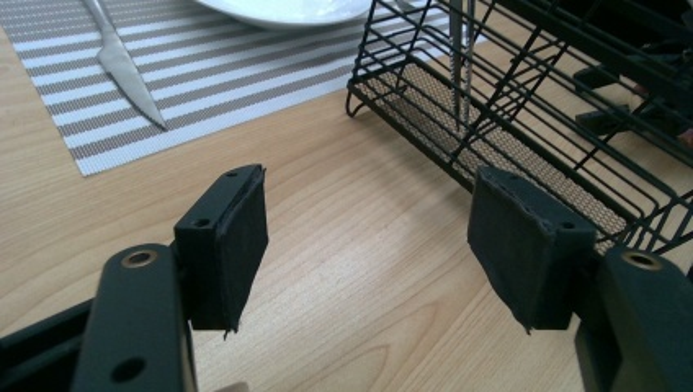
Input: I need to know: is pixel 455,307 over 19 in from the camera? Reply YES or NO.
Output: NO
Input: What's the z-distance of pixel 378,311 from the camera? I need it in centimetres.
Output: Approx. 18.9 cm
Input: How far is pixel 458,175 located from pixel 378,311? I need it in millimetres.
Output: Approx. 97 mm
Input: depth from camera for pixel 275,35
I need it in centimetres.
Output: Approx. 33.8 cm
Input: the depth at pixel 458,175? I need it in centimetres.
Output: Approx. 22.2 cm
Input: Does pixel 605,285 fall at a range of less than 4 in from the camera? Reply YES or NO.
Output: YES
